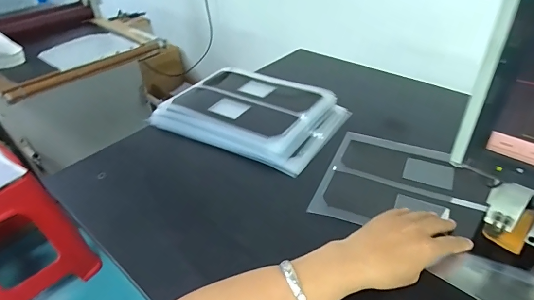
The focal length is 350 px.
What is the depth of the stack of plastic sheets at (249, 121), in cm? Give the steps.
Edge pixels: (154, 101), (313, 159)
Physical size ≈ 32.6 cm
Size in pixels = √((313 − 154)² + (159 − 101)²) = 169 px
Depth = focal length × physical size ÷ size in pixels = 350 × 32.6 ÷ 169 = 67.5 cm
